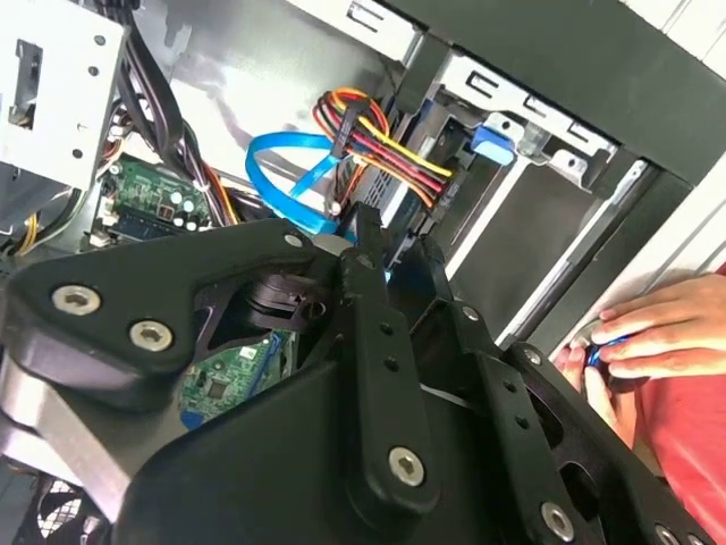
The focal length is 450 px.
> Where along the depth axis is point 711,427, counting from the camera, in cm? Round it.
59cm
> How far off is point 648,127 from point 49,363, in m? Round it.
0.20m
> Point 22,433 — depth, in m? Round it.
0.07m
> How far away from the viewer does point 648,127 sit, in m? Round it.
0.17m
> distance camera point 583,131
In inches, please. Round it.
7in
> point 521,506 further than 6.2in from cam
no
